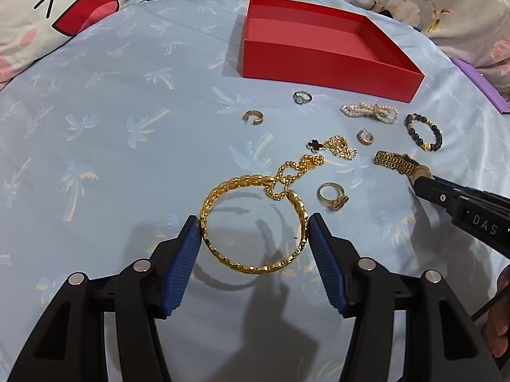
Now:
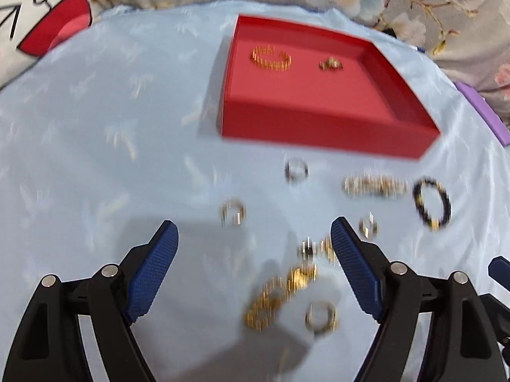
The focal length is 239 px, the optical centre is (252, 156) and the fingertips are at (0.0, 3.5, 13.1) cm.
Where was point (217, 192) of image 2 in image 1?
[240, 106]
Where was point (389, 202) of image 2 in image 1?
[382, 123]
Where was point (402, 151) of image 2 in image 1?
[394, 95]
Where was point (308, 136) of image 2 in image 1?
[311, 73]
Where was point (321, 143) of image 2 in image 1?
[323, 84]
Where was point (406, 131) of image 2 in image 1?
[391, 69]
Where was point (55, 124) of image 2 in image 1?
[98, 75]
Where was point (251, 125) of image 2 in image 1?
[266, 63]
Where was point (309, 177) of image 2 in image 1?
[313, 101]
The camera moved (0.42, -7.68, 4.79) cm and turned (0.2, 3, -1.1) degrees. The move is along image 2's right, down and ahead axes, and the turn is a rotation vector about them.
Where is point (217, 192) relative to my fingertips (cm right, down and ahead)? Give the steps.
In image 1: (240, 106)
Lens distortion: small
With the camera's turn undone = (240, 106) rotated by (-0.2, -3, 1.1) degrees = (228, 106)
Parallax in y = 106 - 192 = -86 px
Pixels from centre = 106 - 156 = -50 px
Depth = (focal length * move down - pixels from centre * move ahead) / parallax = (239 * (-7.68) - (-50) * 4.79) / (-86) = (-1835.52 - (-239.5)) / (-86) = -1596.02 / (-86) = 18.6 cm
Right of the camera = (x - centre x) * depth / focal length = (217 - 252) * 18.6 / 239 = -2.7 cm
Down from the camera = (y - centre y) * depth / focal length = (192 - 156) * 18.6 / 239 = 2.8 cm
From the fingertips = (right, down, depth) - fingertips = (-2.7, 2.8, 18.6) - (0.0, 3.5, 13.1) = (-2.7, -0.7, 5.5) cm
Between the fingers? no
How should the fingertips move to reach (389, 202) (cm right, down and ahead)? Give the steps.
In image 1: (382, 123)
Lens distortion: too large to triangulate
Depth: about 20.0 cm
Right of the camera: about 13.2 cm
Down from the camera: about 4.4 cm
From the fingertips = (right, down, depth) - fingertips = (13.2, 4.4, 20.0) - (0.0, 3.5, 13.1) = (13.2, 0.9, 6.9) cm
Between the fingers? no
